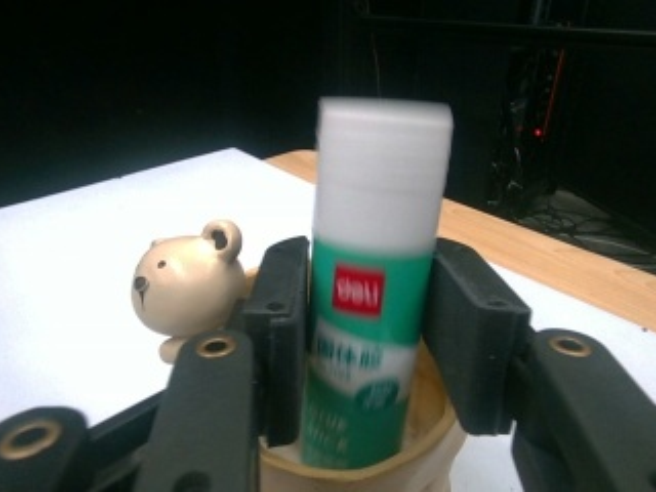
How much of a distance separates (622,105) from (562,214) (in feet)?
1.629

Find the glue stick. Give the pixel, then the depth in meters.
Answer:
(376,308), 0.085 meters

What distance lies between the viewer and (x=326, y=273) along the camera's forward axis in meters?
0.085

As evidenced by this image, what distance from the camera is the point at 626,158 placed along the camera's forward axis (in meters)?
1.532

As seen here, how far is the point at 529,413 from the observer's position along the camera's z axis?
69mm

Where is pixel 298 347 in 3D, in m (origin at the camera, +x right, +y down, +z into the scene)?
(-0.005, 0.016, 0.072)

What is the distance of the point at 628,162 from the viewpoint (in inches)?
60.22

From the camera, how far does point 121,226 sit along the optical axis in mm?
332

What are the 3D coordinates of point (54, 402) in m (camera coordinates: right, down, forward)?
(-0.120, 0.069, 0.191)

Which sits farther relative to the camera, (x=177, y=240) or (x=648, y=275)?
(x=648, y=275)

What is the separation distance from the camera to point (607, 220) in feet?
5.995

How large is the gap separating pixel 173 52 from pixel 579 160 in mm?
1526

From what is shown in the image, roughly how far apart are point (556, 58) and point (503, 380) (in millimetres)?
1952

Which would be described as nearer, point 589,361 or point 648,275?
point 589,361

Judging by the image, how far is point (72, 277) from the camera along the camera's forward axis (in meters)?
0.273

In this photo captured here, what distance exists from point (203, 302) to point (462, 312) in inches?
2.22

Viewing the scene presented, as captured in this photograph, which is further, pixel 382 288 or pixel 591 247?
pixel 591 247

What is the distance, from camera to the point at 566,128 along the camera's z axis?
177.9 cm
